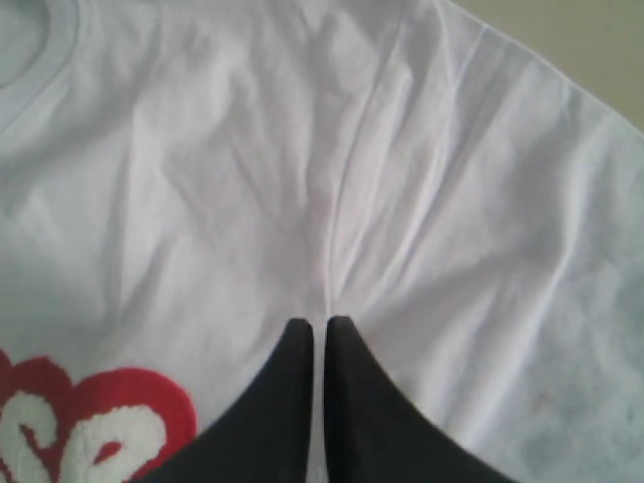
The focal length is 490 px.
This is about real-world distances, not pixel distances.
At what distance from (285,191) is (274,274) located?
0.098ft

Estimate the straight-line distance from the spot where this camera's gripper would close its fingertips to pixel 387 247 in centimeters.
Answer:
5.9

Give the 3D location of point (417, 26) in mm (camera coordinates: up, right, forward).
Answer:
(70, 35, 179)

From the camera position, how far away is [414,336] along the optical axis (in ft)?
0.530

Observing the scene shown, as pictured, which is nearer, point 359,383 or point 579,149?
point 359,383

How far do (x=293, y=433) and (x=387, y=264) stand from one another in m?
0.102

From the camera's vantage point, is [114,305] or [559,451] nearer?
[559,451]

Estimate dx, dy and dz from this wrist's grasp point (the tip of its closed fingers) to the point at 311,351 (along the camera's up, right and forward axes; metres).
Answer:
(0.006, -0.001, -0.023)

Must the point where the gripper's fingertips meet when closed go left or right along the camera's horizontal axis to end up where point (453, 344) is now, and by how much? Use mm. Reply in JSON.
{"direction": "right", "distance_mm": 43}

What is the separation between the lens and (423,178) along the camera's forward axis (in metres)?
0.170

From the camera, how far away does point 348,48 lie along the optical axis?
184 millimetres

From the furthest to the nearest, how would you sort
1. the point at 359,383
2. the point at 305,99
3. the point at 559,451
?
the point at 305,99 > the point at 559,451 > the point at 359,383

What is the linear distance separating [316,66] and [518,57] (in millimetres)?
71

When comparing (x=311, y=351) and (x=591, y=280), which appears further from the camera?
(x=591, y=280)

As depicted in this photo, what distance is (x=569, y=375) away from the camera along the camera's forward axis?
0.498 feet

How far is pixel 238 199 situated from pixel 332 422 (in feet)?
0.355

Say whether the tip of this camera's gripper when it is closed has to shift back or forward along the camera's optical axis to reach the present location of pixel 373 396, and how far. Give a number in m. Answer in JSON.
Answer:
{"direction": "back", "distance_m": 0.039}

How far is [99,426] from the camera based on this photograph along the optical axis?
17.6 centimetres

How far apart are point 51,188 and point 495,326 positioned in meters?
0.173

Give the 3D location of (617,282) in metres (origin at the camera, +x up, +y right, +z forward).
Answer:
(-0.019, 0.091, 0.153)

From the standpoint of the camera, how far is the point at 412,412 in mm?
78

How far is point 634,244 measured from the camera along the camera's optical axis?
15.4 cm

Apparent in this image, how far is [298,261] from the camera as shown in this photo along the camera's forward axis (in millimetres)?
174

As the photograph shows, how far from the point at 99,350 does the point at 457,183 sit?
0.142m

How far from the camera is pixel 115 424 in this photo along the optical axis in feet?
0.574

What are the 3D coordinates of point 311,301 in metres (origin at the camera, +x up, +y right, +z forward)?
(-0.028, -0.003, 0.171)

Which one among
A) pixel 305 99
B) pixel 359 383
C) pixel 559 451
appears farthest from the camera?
pixel 305 99
